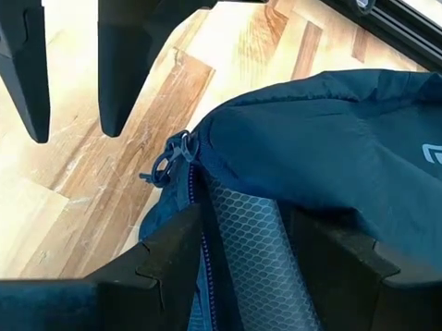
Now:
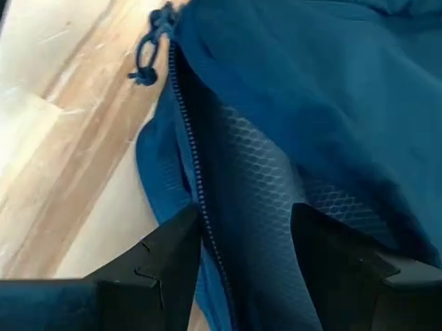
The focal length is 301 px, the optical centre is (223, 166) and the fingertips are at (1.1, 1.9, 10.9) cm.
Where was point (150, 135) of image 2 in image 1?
[152, 221]
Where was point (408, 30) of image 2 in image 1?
[376, 111]
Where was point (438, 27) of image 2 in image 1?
[400, 109]
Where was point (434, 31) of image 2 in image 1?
[397, 113]
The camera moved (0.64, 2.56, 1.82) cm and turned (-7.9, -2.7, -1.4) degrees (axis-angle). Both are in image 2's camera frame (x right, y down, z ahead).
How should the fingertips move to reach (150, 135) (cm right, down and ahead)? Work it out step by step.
In image 1: (152, 221)
Lens distortion: small
Without the rotation = (152, 221) rotated by (7.9, 2.7, 1.4) degrees = (167, 177)
Parallax in y = 177 - 135 = 42 px
Pixels from centre = 177 - 166 = 11 px
Depth = (focal length · move down - pixels from centre · move ahead) / parallax = (301 · 2.56 - 11 · 1.82) / 42 = (770.56 - 20.02) / 42 = 750.54 / 42 = 17.9 cm
Right of the camera = (x - centre x) · depth / focal length = (150 - 223) · 17.9 / 301 = -4.3 cm
Down from the camera = (y - centre y) · depth / focal length = (135 - 166) · 17.9 / 301 = -1.8 cm
From the fingertips = (right, down, depth) - fingertips = (-4.3, -1.8, 17.9) - (1.1, 1.9, 10.9) = (-5.4, -3.7, 7.0) cm
Would the fingertips close on that exact spot? no
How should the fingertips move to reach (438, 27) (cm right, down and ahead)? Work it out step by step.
In image 1: (400, 109)
Lens distortion: small
Without the rotation = (400, 109) rotated by (7.9, 2.7, 1.4) degrees = (429, 67)
Parallax in y = 67 - 27 = 40 px
Pixels from centre = 67 - 166 = -99 px
Depth = (focal length · move down - pixels from centre · move ahead) / parallax = (301 · 2.56 - (-99) · 1.82) / 40 = (770.56 - (-180.18)) / 40 = 950.74 / 40 = 23.8 cm
Right of the camera ≈ 17.3 cm
Down from the camera ≈ -11.2 cm
From the fingertips = (right, down, depth) - fingertips = (17.3, -11.2, 23.8) - (1.1, 1.9, 10.9) = (16.2, -13.1, 12.9) cm
Would the fingertips close on that exact spot? no
